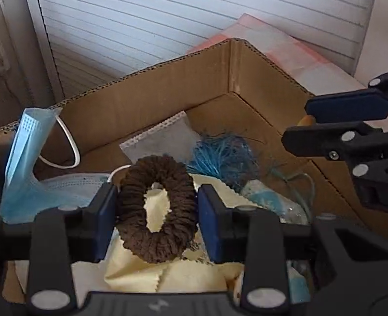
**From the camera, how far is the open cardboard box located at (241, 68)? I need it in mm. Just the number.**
332

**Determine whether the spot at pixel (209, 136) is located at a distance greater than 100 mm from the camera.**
yes

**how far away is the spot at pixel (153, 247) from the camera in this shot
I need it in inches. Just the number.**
5.2

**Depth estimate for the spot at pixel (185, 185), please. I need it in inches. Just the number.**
5.5

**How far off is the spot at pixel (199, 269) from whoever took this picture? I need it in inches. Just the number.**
8.5

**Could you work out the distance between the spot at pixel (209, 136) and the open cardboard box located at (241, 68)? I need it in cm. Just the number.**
7.4

